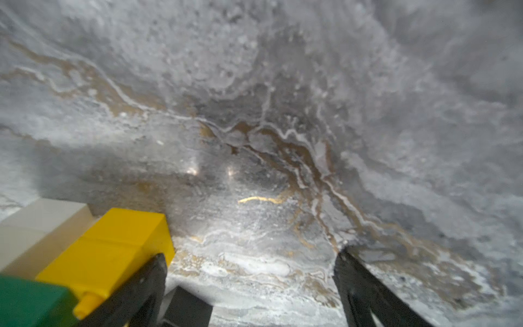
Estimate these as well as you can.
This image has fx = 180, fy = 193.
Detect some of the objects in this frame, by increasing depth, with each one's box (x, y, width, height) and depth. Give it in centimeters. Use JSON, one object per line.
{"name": "yellow block", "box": [36, 208, 139, 111], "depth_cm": 8.1}
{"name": "black block", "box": [162, 286, 51, 41], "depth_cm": 12.5}

